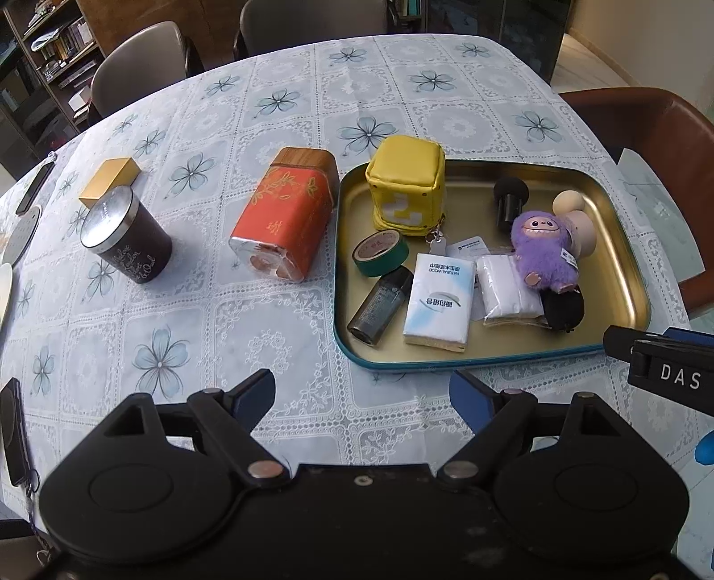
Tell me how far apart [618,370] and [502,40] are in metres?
2.007

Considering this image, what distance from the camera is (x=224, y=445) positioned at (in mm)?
66

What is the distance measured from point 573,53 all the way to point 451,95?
2.865 meters

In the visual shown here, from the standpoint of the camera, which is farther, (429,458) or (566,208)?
(566,208)

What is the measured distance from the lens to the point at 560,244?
253 millimetres

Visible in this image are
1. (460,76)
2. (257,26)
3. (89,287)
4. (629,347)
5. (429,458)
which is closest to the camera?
(629,347)

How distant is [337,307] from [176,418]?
0.201 m

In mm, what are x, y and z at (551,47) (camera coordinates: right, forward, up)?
(1152, 1386, 1528)

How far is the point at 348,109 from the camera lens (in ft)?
1.398

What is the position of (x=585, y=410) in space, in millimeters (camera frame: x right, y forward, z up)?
(63, 75, -33)

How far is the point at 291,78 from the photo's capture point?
488mm

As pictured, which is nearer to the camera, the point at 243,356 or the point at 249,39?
the point at 243,356

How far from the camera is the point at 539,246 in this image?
25.4 cm

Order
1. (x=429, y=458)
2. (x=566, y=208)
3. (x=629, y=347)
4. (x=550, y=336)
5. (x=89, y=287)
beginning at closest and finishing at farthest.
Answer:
(x=629, y=347), (x=429, y=458), (x=550, y=336), (x=566, y=208), (x=89, y=287)

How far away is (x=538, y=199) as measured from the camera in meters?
0.333

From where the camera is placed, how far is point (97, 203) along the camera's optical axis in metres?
0.273

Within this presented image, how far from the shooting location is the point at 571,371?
0.837 feet

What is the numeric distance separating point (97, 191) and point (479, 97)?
0.608m

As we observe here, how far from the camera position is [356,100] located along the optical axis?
0.434 metres

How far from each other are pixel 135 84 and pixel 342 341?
1.336 m

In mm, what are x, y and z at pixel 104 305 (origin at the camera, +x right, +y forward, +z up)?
(-329, 325, -15)

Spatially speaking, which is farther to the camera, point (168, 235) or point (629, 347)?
point (168, 235)

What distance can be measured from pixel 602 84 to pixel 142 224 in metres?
2.888
